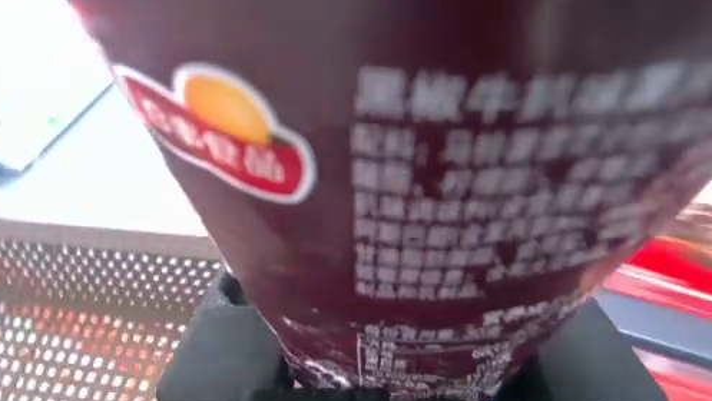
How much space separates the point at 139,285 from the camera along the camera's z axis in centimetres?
34.0

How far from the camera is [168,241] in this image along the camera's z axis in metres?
0.318

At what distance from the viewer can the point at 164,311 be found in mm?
350

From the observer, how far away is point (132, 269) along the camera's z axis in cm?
33.3

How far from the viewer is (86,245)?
0.328 metres

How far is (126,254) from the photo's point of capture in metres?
0.327

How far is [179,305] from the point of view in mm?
342
